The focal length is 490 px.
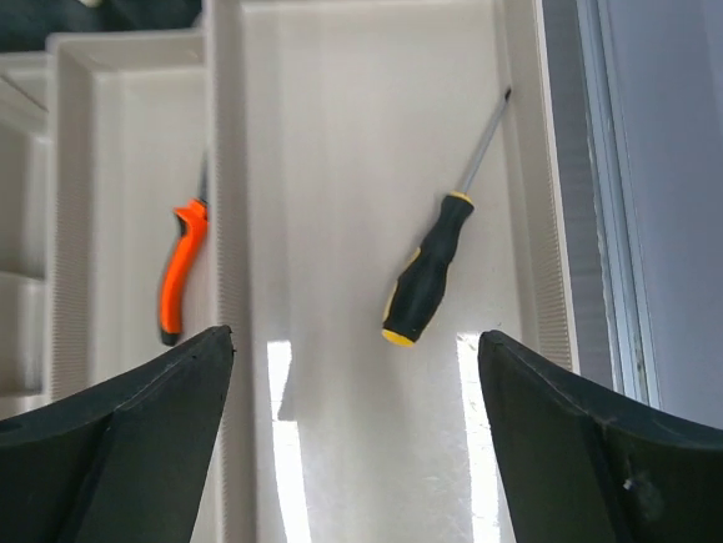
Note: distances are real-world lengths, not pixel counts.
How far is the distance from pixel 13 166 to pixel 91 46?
195 millimetres

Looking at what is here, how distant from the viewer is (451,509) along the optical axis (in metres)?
0.25

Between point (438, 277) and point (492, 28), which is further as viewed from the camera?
point (492, 28)

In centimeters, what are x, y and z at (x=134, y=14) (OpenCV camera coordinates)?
(-17.3, -19.6, 37.2)

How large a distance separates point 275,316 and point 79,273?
5.96 inches

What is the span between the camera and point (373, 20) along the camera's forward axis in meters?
0.28

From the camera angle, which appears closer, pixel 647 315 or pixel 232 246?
pixel 232 246

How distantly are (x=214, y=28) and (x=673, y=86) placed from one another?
404 mm

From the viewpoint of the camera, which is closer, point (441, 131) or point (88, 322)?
point (441, 131)

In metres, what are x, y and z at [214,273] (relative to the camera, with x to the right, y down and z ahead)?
(-0.068, 0.001, 0.225)

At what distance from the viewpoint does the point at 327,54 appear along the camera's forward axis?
0.28 meters

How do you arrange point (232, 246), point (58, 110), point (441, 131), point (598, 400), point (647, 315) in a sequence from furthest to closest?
1. point (647, 315)
2. point (58, 110)
3. point (441, 131)
4. point (232, 246)
5. point (598, 400)

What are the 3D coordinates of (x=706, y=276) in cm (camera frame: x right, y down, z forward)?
(29.2, 0.4, 41.2)

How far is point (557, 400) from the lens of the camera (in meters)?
0.09

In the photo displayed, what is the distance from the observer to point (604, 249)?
469mm

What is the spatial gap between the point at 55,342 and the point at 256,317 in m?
0.13

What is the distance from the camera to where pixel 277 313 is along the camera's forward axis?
0.26m

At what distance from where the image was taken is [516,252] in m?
0.27

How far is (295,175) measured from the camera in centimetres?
27.2

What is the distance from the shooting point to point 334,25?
11.14 inches

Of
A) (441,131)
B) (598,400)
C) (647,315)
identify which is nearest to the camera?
(598,400)

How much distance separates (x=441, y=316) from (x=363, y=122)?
0.12 metres

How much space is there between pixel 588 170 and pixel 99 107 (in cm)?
42.5
